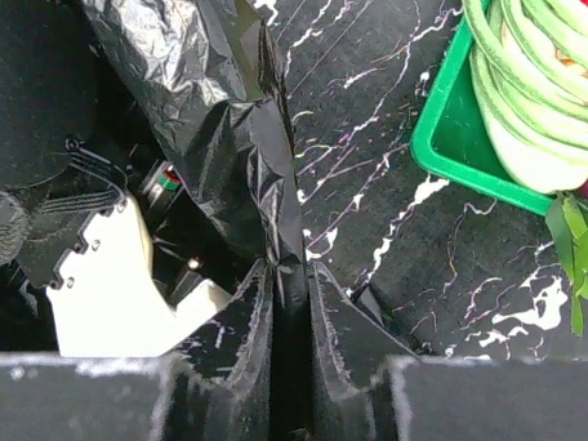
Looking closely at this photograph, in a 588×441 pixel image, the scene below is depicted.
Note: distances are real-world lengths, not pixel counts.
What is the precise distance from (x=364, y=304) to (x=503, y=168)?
0.142 metres

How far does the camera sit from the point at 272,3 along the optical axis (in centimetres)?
38.4

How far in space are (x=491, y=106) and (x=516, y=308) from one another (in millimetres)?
163

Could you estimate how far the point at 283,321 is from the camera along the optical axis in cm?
11.6

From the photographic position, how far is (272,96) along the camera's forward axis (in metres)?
0.117

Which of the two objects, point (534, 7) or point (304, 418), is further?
point (534, 7)

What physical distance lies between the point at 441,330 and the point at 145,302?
0.270 meters

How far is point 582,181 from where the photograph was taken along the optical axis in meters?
0.304

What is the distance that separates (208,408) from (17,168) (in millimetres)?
84

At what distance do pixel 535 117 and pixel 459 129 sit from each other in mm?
87

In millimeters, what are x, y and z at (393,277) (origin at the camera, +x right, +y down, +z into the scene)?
(77, 44, 387)

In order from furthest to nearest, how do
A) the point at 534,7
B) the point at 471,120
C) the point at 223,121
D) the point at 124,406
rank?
the point at 471,120, the point at 534,7, the point at 223,121, the point at 124,406

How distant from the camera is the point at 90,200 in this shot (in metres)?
0.193

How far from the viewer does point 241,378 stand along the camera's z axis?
0.225 ft

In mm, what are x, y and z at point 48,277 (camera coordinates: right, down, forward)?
(-101, 24, 208)

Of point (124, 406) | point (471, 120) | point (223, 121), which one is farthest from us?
point (471, 120)

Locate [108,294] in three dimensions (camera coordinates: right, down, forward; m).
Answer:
(-0.070, 0.028, 0.191)

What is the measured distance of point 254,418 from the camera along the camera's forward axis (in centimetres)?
7.4

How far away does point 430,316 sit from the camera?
1.267 ft

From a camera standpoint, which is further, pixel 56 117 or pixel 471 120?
pixel 471 120

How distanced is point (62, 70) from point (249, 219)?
0.192 ft

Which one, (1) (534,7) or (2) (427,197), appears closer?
(1) (534,7)

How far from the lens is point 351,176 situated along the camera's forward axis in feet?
1.267
